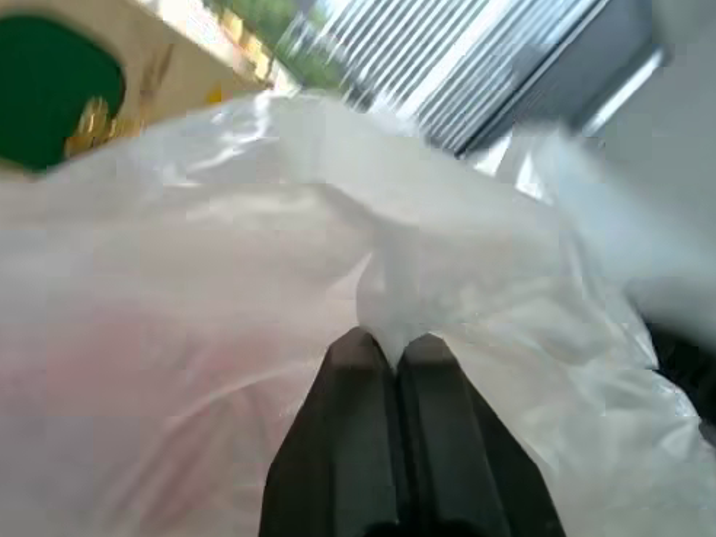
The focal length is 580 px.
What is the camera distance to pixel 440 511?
59 mm

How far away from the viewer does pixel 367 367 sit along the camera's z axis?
0.079 metres

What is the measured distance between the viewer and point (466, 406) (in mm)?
73

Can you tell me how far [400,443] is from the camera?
0.069 metres

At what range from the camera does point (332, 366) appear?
82 millimetres

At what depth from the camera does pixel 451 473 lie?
6.2cm

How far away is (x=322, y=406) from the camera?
74 millimetres

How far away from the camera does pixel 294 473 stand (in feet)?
0.217

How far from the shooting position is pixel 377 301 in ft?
0.308
